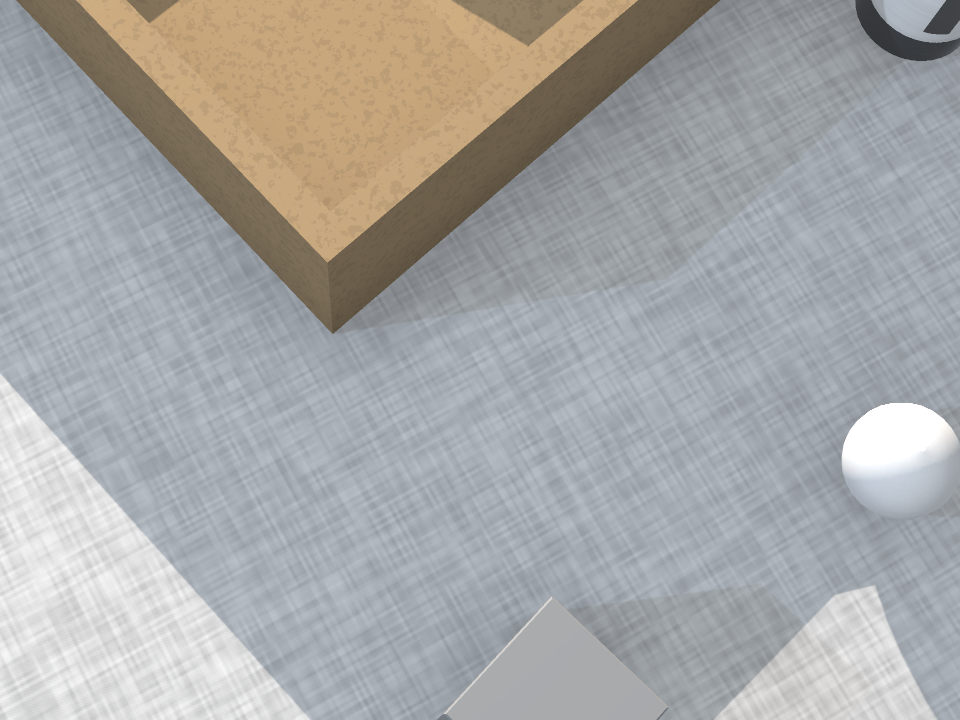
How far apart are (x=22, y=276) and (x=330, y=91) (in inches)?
5.07

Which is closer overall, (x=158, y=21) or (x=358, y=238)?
(x=358, y=238)

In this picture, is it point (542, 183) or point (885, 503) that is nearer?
point (885, 503)

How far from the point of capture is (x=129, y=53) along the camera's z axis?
468mm

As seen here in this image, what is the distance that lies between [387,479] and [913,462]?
17.6 centimetres

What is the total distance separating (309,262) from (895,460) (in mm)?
202

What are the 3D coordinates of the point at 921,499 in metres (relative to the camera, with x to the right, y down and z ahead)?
(0.146, 0.046, 0.492)

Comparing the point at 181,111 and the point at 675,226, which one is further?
the point at 675,226

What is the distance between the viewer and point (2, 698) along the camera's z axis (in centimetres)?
48.4

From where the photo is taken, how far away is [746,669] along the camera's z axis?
0.50 metres

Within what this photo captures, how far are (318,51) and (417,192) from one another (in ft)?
0.37

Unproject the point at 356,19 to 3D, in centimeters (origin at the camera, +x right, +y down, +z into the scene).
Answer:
(-4.6, -12.7, 55.7)

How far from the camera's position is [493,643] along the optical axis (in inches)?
19.70

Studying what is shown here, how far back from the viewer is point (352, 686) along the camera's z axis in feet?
1.62

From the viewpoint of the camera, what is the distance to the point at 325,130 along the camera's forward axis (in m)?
0.54

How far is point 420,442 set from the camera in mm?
517

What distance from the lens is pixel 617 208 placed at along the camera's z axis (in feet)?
1.79

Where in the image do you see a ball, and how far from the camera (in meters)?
(901,461), 0.488 meters
